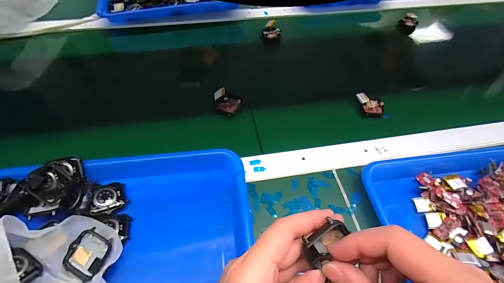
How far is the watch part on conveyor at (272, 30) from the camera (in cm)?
59.3
